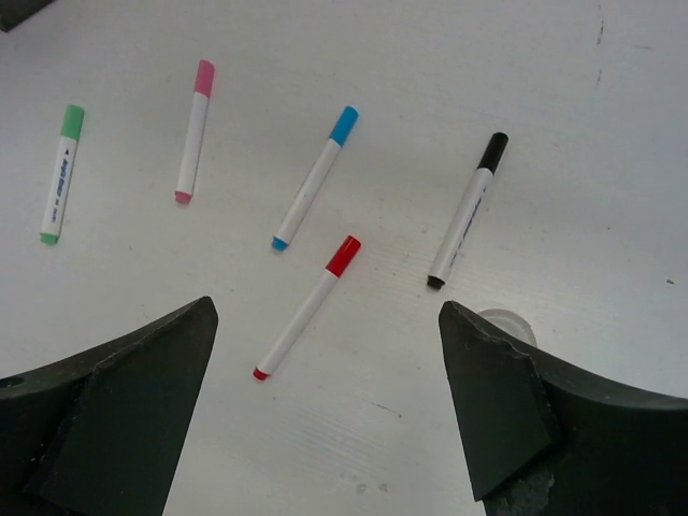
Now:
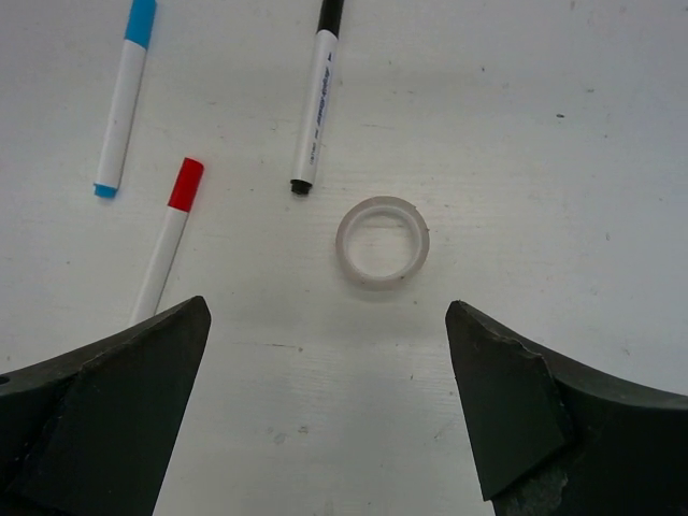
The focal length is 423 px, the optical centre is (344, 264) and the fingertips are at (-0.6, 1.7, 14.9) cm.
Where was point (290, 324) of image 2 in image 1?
[397, 392]
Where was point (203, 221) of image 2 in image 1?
[348, 289]
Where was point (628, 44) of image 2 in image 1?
out of view
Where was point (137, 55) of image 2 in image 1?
[334, 150]
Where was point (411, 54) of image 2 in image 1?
[550, 201]
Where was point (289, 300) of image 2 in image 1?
[401, 372]
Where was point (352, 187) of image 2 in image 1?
[477, 294]
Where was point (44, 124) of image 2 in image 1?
[249, 183]
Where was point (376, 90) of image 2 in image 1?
[515, 223]
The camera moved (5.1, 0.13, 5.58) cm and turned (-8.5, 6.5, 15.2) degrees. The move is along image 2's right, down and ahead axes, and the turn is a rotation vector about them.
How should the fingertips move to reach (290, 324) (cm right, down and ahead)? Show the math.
Match in image 1: (397, 392)
Lens distortion: small
Without the rotation = (397, 392) rotated by (8.5, -6.5, -15.2) degrees = (371, 314)
Parallax in x = 371 - 290 = 81 px
Pixels from centre = 371 - 344 = 27 px
Depth = (focal length × move right - pixels from centre × move ahead) / parallax = (423 × 5.1 - 27 × 5.58) / 81 = (2157.3 - 150.66) / 81 = 2006.64 / 81 = 24.8 cm
Right of the camera = (x - centre x) × depth / focal length = (290 - 344) × 24.8 / 423 = -3.2 cm
Down from the camera = (y - centre y) × depth / focal length = (324 - 264) × 24.8 / 423 = 3.5 cm
From the fingertips = (right, down, depth) - fingertips = (-3.2, 3.5, 24.8) - (-0.6, 1.7, 14.9) = (-2.6, 1.8, 9.9) cm
Between the fingers? no
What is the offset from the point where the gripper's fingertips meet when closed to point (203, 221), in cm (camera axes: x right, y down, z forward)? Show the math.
Match in image 1: (348, 289)
Lens distortion: small
Without the rotation = (348, 289) rotated by (8.5, -6.5, -15.2) degrees = (298, 231)
Parallax in x = 298 - 203 = 95 px
Pixels from centre = 298 - 344 = -46 px
Depth = (focal length × move right - pixels from centre × move ahead) / parallax = (423 × 5.1 - (-46) × 5.58) / 95 = (2157.3 - (-256.68)) / 95 = 2413.98 / 95 = 25.4 cm
Right of the camera = (x - centre x) × depth / focal length = (203 - 344) × 25.4 / 423 = -8.5 cm
Down from the camera = (y - centre y) × depth / focal length = (221 - 264) × 25.4 / 423 = -2.6 cm
From the fingertips = (right, down, depth) - fingertips = (-8.5, -2.6, 25.4) - (-0.6, 1.7, 14.9) = (-7.9, -4.3, 10.5) cm
Between the fingers? no
